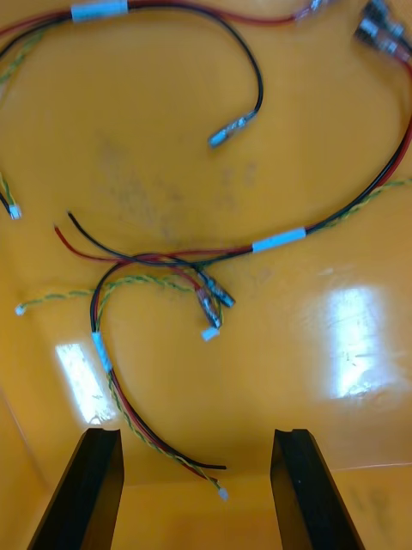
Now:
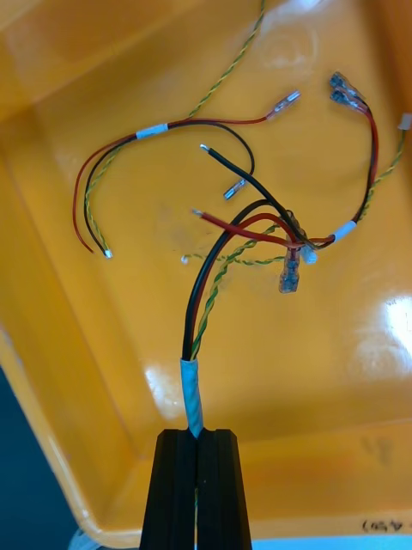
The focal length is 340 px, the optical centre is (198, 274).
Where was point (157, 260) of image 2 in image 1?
[93, 230]
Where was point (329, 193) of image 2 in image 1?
[366, 159]
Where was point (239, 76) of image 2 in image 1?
out of view
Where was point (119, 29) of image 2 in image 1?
out of view
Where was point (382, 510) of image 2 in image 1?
out of view
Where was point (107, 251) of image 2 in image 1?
[13, 207]
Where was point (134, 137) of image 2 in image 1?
[68, 18]
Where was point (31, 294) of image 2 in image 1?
out of view
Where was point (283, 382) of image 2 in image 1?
[256, 412]
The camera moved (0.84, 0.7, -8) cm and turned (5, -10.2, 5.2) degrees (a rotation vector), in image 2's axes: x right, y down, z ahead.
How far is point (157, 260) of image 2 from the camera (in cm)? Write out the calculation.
Same point in image 1: (93, 230)
Lens distortion: small
With the camera's turn undone = (93, 230) rotated by (-5, 10.2, -5.2) degrees = (155, 268)
Shift in y = 268 - 260 = 8 px, too small to triangulate
Depth by eye ≈ 24.9 cm
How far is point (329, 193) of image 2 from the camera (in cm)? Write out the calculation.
Same point in image 1: (366, 159)
Lens distortion: small
With the camera's turn undone = (366, 159) rotated by (-5, 10.2, -5.2) degrees = (432, 162)
Shift in x = 432 - 329 = 103 px
Pixels from centre = 432 - 198 = 234 px
Depth = (focal length × move right - pixels from centre × move ahead) / shift = (340 × 0.84 - 234 × (-8)) / 103 = (285.6 - (-1872)) / 103 = 2157.6 / 103 = 20.9 cm
